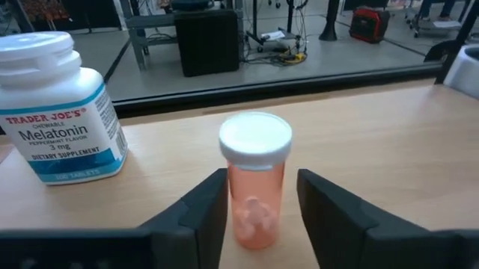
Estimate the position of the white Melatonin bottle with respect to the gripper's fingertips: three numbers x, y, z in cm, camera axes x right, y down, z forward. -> (-10.5, -3.2, 1.6)
